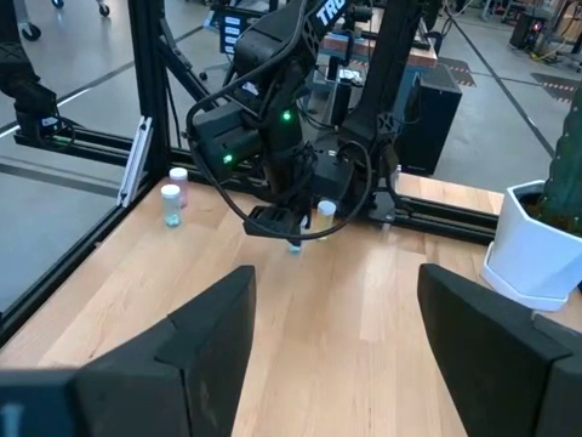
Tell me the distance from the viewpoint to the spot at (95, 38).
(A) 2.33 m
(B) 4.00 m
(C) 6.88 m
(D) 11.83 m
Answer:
(B)
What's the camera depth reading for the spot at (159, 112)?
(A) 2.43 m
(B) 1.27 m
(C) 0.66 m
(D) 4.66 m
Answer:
(C)
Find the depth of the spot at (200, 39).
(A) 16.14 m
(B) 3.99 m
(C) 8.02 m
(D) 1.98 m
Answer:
(B)
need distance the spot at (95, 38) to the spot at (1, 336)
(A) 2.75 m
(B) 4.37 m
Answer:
(B)
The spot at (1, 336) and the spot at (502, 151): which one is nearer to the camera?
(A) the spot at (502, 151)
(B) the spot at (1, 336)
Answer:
(B)
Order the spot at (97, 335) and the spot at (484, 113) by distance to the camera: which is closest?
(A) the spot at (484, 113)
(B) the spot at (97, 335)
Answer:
(B)
